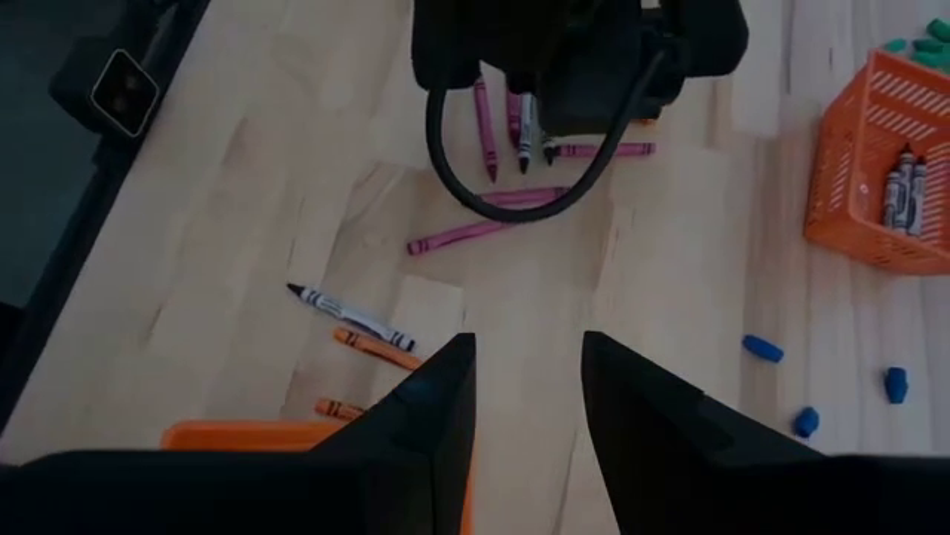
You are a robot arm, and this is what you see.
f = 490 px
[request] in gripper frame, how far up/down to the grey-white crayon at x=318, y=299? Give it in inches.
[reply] Down: 2.8 inches.
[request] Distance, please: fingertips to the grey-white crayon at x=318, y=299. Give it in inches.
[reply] 9.2 inches.
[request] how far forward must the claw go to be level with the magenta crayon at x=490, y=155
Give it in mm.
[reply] 268 millimetres.
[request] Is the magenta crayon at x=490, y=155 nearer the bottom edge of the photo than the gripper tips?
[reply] No.
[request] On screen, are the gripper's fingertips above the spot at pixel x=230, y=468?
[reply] Yes.
